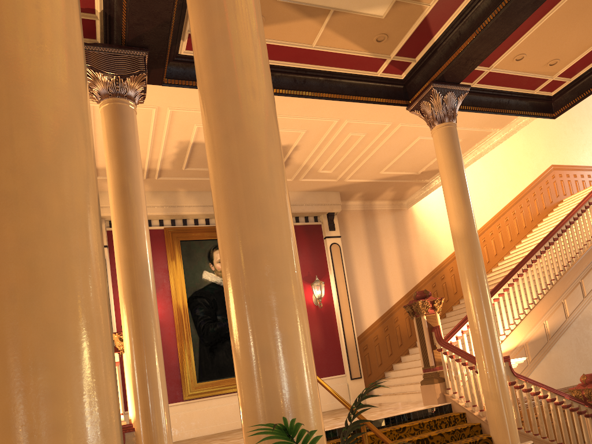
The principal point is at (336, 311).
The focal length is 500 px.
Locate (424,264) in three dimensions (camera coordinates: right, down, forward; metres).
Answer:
(2.23, -1.19, 12.75)

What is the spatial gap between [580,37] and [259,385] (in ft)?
24.0

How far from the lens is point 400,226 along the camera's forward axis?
12679mm

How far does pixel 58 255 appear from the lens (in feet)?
3.50

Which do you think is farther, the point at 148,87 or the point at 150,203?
the point at 150,203

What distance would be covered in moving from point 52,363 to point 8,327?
0.11m

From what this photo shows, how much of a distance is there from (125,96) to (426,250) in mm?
8894

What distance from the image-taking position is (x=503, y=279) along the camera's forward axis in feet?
28.5

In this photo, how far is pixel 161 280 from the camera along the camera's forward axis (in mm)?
9854

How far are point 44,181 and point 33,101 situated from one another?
0.60 feet

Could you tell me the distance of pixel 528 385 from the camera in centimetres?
682

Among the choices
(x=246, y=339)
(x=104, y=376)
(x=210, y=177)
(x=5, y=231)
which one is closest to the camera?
(x=5, y=231)

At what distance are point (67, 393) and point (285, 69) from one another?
20.8 feet

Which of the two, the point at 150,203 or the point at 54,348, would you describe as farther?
the point at 150,203

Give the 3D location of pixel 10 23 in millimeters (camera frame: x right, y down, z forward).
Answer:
(-718, -628, 1096)

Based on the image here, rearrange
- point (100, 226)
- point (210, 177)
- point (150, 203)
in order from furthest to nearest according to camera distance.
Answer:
point (150, 203)
point (210, 177)
point (100, 226)

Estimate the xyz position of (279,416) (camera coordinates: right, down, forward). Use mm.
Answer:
(-220, 423, 2025)

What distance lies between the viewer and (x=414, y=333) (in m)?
12.2

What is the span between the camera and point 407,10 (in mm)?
5823

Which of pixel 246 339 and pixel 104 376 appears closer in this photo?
pixel 104 376

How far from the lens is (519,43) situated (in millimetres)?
6771

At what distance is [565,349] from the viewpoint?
29.5 feet

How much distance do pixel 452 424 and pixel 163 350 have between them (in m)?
5.65
